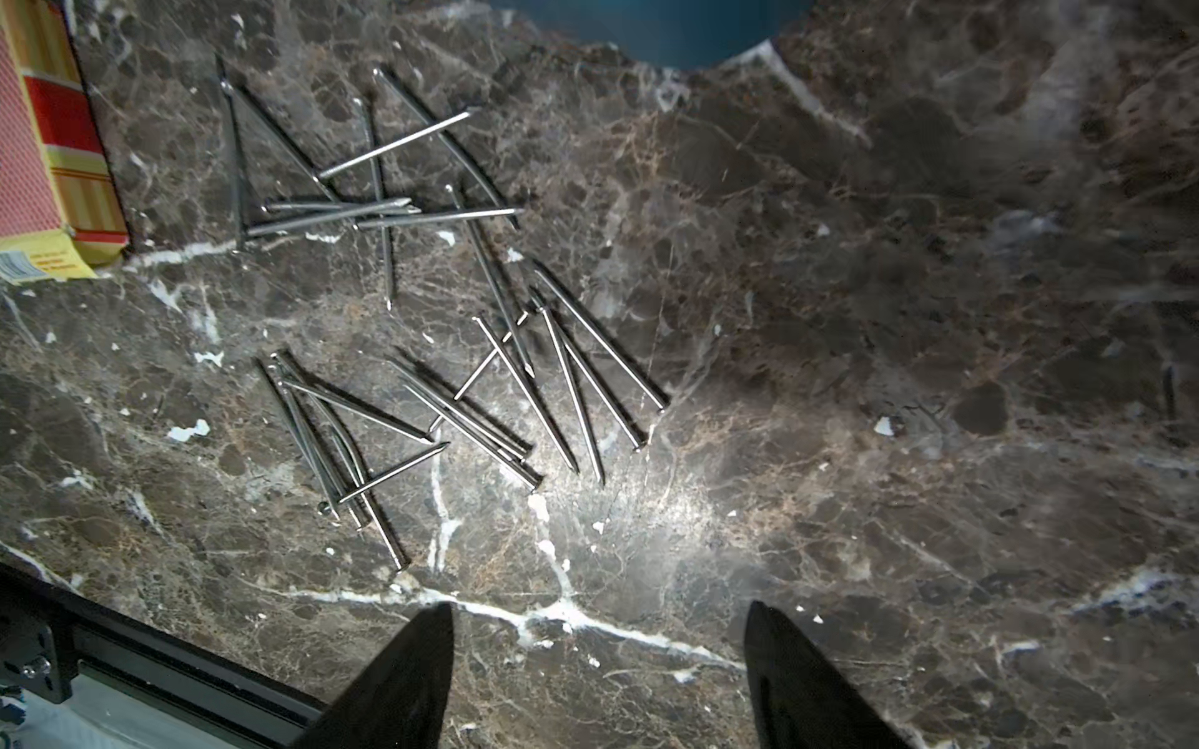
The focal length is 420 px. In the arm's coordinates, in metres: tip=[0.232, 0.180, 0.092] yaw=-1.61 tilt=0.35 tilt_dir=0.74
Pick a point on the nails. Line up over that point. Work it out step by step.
Nails: at (574, 392)
Spot straight below the gripper: (646, 472)
Offset right in the image ≈ -0.029 m
Offset up in the image ≈ 0.030 m
Image right, in the arm's axes = (cos(yaw), sin(yaw)) = (cos(-1.61), sin(-1.61)) = (-0.039, -0.999)
Image up, in the arm's axes = (-sin(yaw), cos(yaw)) = (0.999, -0.039)
Move = offset right · image right + offset up · image up = -0.029 · (-0.039, -0.999) + 0.030 · (0.999, -0.039) = (0.031, 0.028) m
Goal = tip + move = (0.232, 0.180) + (0.031, 0.028) = (0.263, 0.208) m
Length of the move = √(0.031² + 0.028²) = 0.042 m
Already lined up (within 0.02 m)? 0.042 ≥ 0.02, so no
